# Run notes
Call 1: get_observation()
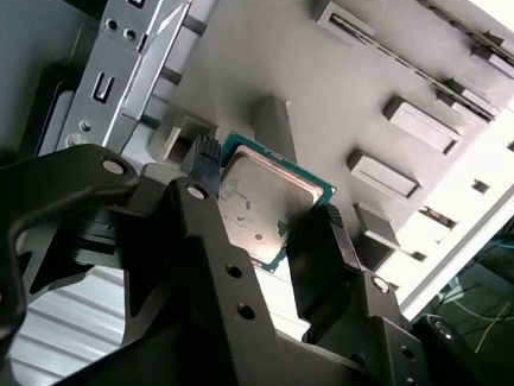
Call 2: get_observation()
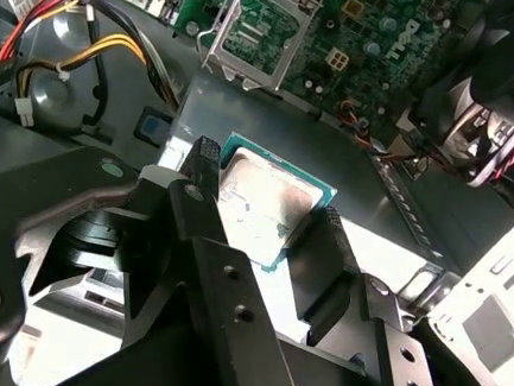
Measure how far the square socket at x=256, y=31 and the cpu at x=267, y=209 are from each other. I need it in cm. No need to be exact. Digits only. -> 19
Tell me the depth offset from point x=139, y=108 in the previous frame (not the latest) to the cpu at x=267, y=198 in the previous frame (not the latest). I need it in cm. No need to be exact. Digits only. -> -21
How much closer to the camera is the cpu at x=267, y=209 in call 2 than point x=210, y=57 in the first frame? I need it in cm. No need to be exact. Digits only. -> 19
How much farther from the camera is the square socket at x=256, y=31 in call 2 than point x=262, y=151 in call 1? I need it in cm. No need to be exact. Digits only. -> 17
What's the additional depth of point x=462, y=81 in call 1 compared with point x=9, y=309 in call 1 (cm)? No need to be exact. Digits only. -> 29
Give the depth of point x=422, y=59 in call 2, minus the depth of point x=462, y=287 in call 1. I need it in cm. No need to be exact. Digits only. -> -116
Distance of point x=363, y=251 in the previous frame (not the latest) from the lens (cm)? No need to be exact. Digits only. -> 40
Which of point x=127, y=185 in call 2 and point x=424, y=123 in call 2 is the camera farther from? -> point x=424, y=123 in call 2
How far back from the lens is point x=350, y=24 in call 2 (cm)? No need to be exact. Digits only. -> 30
